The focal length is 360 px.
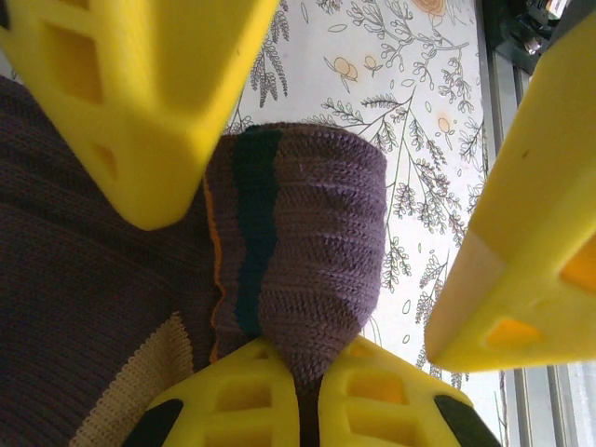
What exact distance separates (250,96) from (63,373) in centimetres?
10.9

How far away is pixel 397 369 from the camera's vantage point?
0.238 feet

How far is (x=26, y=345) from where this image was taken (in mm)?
81

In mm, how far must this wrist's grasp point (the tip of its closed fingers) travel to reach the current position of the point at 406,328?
73

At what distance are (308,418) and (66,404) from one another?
5.4 centimetres

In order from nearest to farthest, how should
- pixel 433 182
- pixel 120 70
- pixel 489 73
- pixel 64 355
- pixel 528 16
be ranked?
pixel 120 70 < pixel 64 355 < pixel 433 182 < pixel 489 73 < pixel 528 16

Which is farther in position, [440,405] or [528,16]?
[528,16]

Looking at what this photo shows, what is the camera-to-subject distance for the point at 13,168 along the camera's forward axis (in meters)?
0.086

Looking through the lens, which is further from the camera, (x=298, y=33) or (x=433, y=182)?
(x=433, y=182)

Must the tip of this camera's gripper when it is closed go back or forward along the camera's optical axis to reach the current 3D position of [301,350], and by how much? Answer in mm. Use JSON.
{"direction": "back", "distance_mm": 22}

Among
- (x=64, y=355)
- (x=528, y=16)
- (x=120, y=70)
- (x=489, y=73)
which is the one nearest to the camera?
(x=120, y=70)

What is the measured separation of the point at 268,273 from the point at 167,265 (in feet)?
0.128

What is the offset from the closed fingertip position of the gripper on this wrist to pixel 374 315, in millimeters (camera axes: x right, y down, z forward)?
(28, 2, 52)

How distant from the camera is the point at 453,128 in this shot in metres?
0.204

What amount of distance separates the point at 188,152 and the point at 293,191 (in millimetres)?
23

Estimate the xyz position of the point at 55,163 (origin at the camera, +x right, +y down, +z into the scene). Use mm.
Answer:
(-62, -15, 90)

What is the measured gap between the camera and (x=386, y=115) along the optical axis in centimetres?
17.9

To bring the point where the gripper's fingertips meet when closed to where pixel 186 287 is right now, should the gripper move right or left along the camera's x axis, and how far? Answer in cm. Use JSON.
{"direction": "left", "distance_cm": 3.4}

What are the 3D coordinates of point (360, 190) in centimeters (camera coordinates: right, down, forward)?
(1.3, -0.7, 7.8)

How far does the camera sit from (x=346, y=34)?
7.04 inches

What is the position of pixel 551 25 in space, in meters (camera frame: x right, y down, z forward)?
(0.199, -0.158, 0.285)

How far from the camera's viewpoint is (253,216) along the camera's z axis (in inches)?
3.20

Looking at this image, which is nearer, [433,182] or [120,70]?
[120,70]

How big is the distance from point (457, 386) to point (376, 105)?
0.135m

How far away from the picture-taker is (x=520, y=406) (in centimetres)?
17.6

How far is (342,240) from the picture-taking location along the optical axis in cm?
7.5

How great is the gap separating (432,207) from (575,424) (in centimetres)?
14.4
